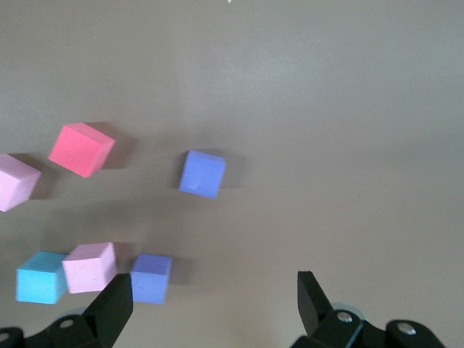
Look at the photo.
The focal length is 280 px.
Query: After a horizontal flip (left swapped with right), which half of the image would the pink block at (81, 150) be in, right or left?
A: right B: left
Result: A: right
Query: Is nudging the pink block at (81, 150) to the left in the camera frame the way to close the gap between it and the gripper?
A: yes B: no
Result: B: no
